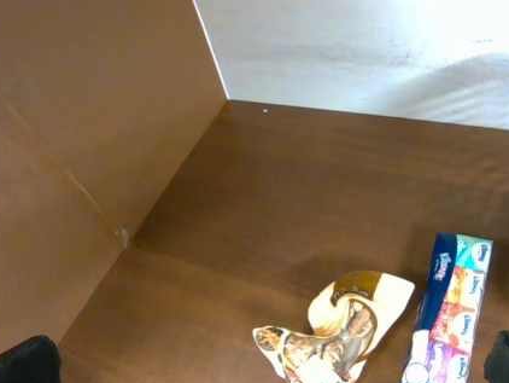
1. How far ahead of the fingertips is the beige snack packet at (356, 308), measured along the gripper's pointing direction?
345 millimeters
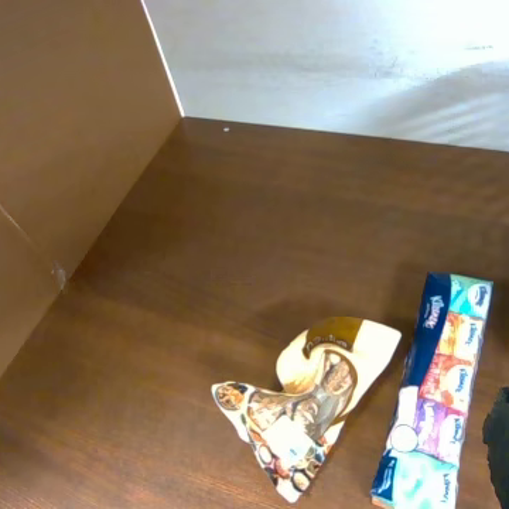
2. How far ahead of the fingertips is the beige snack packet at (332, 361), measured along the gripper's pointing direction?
345 millimeters
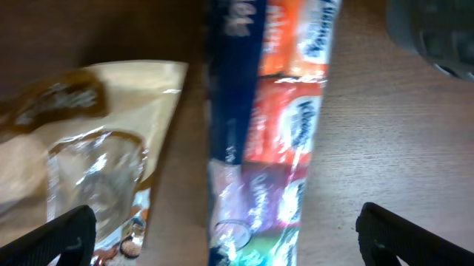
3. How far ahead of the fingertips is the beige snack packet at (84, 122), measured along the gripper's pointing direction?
57 millimeters
